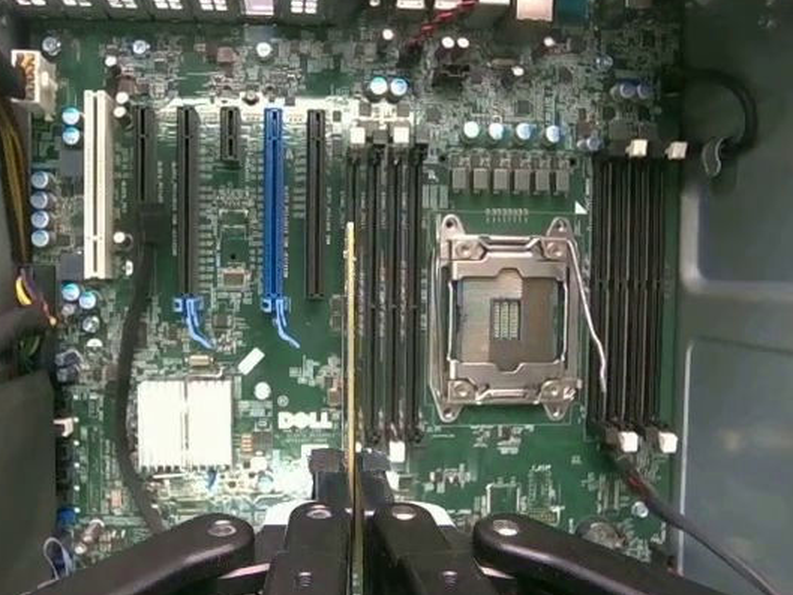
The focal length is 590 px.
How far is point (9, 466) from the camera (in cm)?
22.0
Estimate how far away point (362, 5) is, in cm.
28.7
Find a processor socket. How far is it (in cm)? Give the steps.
Position in the image: (502, 298)
Edge pixels: (504, 236), (504, 403)
Apparent size = 403 - 236 = 167 px
Real size: about 8.3 cm
Depth = focal length * real size / apparent size = 590 * 8.3 / 167 = 29.3 cm
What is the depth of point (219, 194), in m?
0.286
